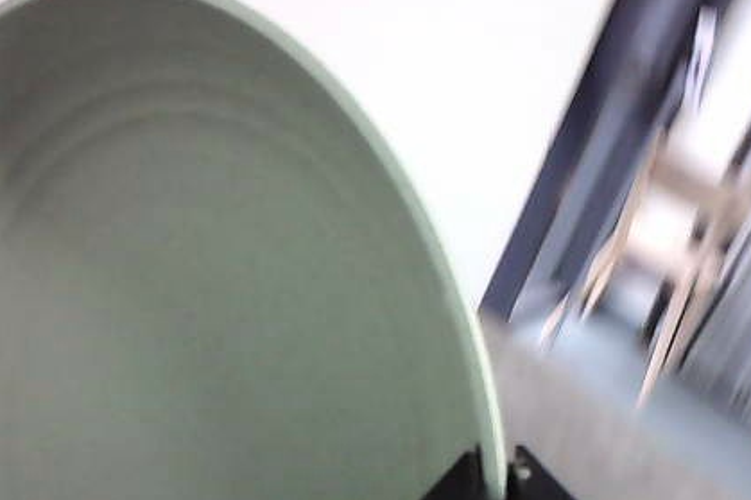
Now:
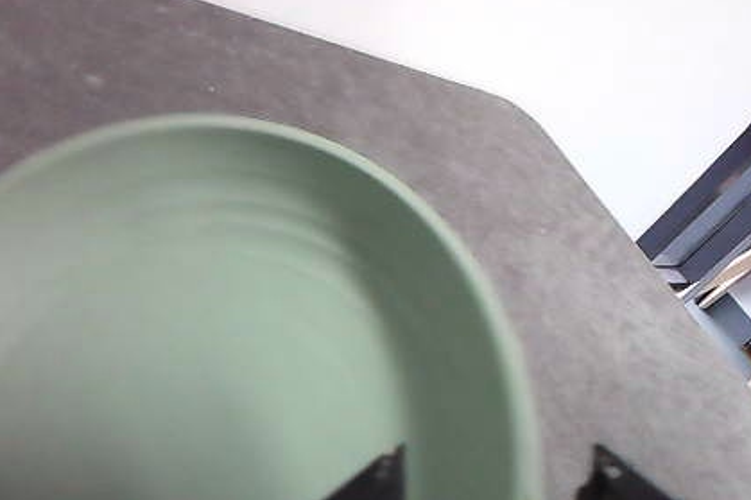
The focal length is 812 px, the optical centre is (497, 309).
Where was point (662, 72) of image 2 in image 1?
[446, 124]
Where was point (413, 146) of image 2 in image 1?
hidden
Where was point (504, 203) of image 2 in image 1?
hidden
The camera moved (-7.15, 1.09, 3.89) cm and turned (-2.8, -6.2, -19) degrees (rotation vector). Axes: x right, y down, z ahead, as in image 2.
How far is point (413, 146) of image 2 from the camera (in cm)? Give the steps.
In image 1: hidden, so can't triangulate
Estimated depth ~ 69.1 cm
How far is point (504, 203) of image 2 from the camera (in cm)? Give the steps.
In image 1: hidden, so can't triangulate
Estimated depth ~ 73.3 cm
